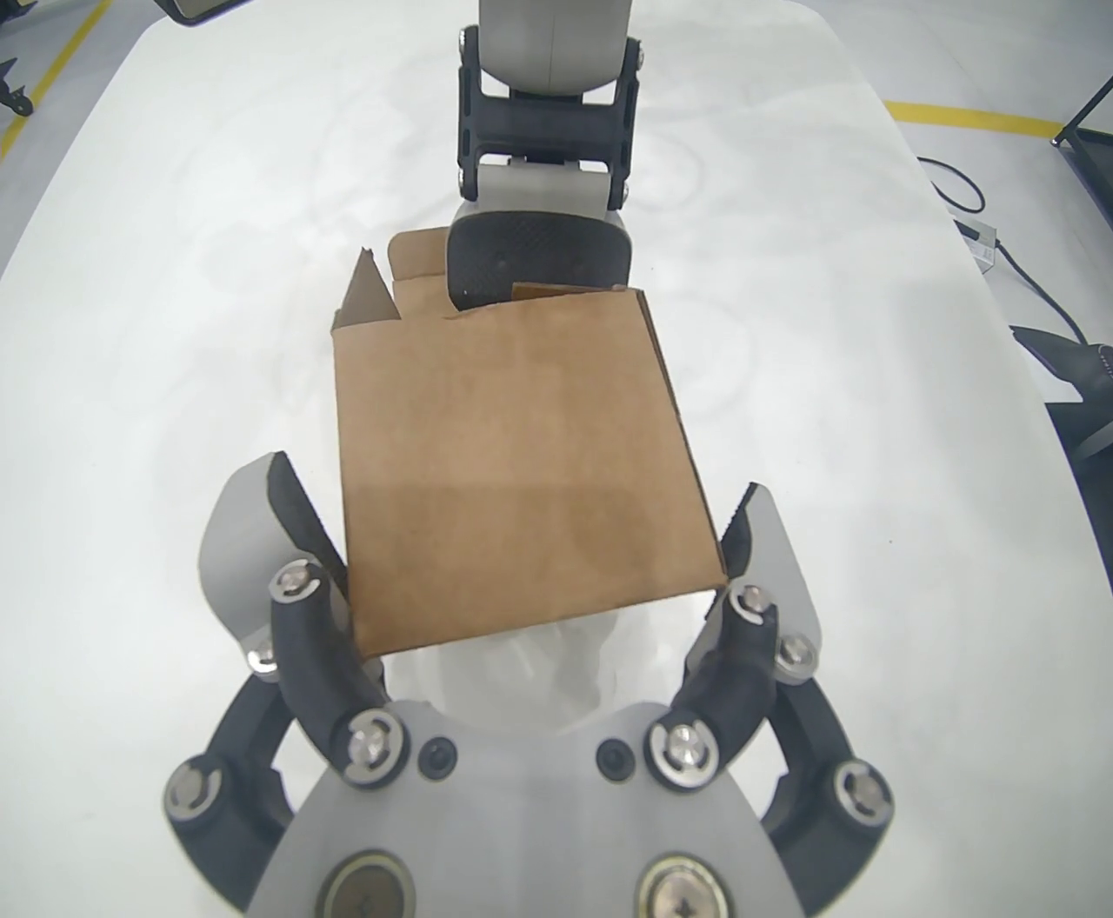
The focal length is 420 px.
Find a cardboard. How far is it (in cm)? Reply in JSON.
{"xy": [519, 479], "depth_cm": 9.5}
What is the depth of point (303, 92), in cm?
26.7
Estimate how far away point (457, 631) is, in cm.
8.9
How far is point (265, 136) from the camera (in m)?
0.25
